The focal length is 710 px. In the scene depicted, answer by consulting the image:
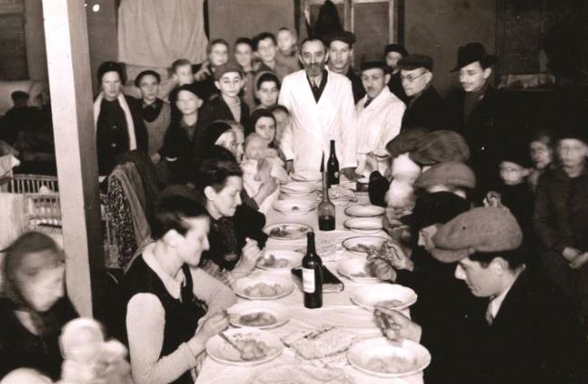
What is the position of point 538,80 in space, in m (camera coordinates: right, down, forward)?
(3.30, -1.52, 9.53)

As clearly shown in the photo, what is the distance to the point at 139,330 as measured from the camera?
253cm

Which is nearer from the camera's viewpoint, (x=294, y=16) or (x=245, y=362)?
(x=245, y=362)

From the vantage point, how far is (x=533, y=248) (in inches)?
181

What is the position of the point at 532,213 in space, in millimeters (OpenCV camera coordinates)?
(1558, 140, 4573)

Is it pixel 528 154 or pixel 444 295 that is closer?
pixel 444 295

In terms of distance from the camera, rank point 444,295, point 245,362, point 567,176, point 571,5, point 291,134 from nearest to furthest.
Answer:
1. point 245,362
2. point 444,295
3. point 567,176
4. point 291,134
5. point 571,5

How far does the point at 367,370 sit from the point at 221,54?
5.15 metres

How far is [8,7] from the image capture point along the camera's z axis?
10.9 meters

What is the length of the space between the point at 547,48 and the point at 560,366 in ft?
26.8

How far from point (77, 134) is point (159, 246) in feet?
3.53

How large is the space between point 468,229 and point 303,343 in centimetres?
74

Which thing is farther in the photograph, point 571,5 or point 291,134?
point 571,5

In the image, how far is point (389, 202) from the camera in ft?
13.4

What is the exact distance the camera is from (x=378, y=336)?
264cm

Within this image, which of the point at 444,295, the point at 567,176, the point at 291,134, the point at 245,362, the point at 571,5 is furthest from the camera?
the point at 571,5

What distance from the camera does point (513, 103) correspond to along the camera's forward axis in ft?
16.8

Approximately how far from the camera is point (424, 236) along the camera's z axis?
342 centimetres

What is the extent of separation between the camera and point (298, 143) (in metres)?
6.59

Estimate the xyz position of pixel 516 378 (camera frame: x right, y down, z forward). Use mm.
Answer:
(710, 595, 2226)

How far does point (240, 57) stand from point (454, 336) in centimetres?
511

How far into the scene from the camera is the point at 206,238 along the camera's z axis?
2722mm

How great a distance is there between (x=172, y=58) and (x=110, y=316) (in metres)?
7.75
